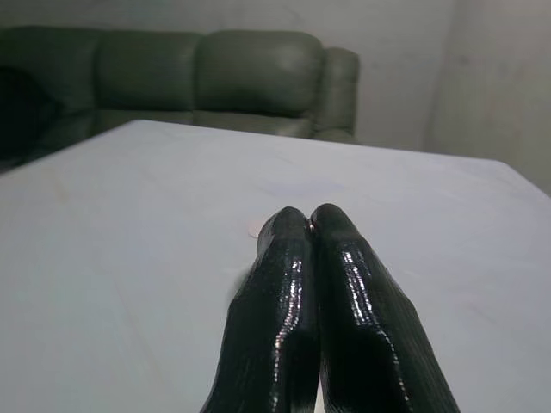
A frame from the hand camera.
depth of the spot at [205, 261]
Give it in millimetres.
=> about 312 mm
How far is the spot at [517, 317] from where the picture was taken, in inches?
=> about 10.6 in
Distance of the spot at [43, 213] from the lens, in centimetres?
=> about 37.3 cm
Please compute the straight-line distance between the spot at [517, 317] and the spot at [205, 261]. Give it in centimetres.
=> about 25.5 cm
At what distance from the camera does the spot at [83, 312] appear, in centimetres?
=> about 24.9 cm
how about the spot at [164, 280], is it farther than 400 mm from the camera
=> no
